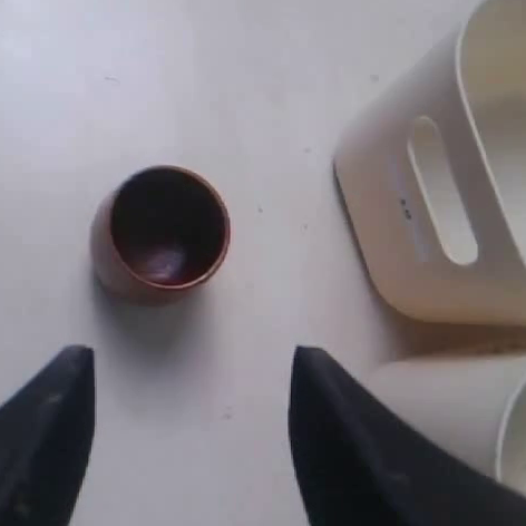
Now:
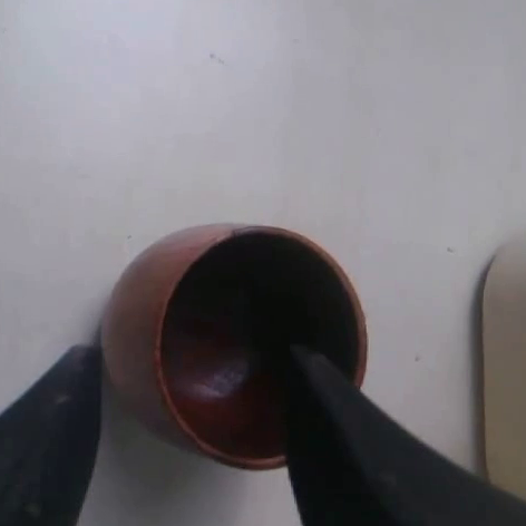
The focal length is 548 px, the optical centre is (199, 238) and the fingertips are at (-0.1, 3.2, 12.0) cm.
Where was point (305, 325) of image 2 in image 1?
[201, 218]
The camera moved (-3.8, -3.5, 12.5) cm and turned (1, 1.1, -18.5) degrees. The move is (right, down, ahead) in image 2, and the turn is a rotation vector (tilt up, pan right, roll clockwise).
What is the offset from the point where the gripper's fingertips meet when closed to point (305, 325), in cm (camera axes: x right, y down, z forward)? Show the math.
Same point in image 1: (201, 218)
Lens distortion: small
Without the rotation = (201, 218) rotated by (-1, -1.1, 18.5) degrees = (195, 227)
Parallax in x = 195 - 305 = -110 px
Pixels from centre = 195 - 199 = -4 px
Depth = (focal length * move right - pixels from centre * move ahead) / parallax = (548 * (-3.8) - (-4) * 12.5) / (-110) = (-2082.4 - (-50)) / (-110) = -2032.4 / (-110) = 18.5 cm
Right of the camera = (x - centre x) * depth / focal length = (305 - 199) * 18.5 / 548 = 3.6 cm
Down from the camera = (y - centre y) * depth / focal length = (325 - 238) * 18.5 / 548 = 2.9 cm
Offset = (right, down, depth) - fingertips = (3.6, 2.9, 18.5) - (-0.1, 3.2, 12.0) = (3.7, -0.3, 6.5) cm
Between the fingers? no
